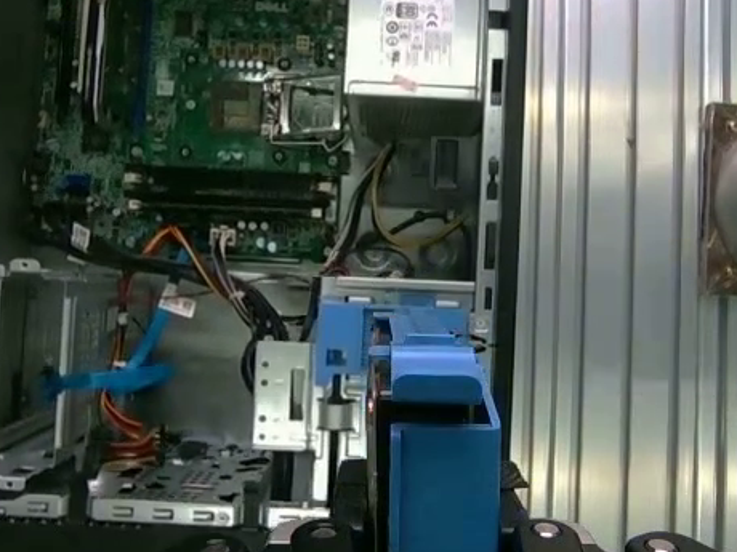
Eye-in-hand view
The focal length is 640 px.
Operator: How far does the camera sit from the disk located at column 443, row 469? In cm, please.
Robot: 11.7
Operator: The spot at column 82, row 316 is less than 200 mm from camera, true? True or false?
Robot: false
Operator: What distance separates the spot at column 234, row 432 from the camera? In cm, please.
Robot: 52.0
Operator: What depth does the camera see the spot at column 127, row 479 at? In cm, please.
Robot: 37.7
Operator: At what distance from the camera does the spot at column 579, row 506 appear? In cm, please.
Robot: 52.1
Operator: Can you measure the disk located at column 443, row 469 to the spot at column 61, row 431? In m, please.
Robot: 0.327
